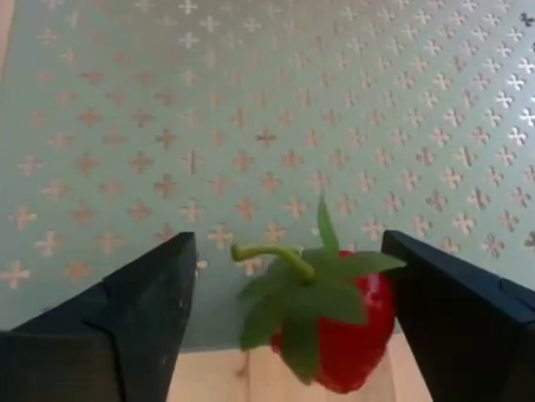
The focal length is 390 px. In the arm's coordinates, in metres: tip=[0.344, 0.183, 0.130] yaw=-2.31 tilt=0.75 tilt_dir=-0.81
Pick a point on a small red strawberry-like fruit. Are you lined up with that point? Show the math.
Small red strawberry-like fruit: pixel (340, 322)
Spot straight below the gripper: (298, 252)
Offset right in the image ≈ 0.005 m
Offset up in the image ≈ -0.019 m
Image right, in the arm's axes = (cos(yaw), sin(yaw)) = (cos(-2.31), sin(-2.31)) = (-0.674, -0.739)
Image up, in the arm's axes = (-sin(yaw), cos(yaw)) = (0.739, -0.674)
Move = offset right × image right + offset up × image up = 0.005 × (-0.674, -0.739) + (-0.019) × (0.739, -0.674) = (-0.017, 0.009) m
New position = tip + move = (0.344, 0.183) + (-0.017, 0.009) = (0.327, 0.192) m
Length of the move = √((-0.017)² + 0.009²) = 0.019 m
Lined up (within 0.02 m)? 0.019 < 0.02, so yes
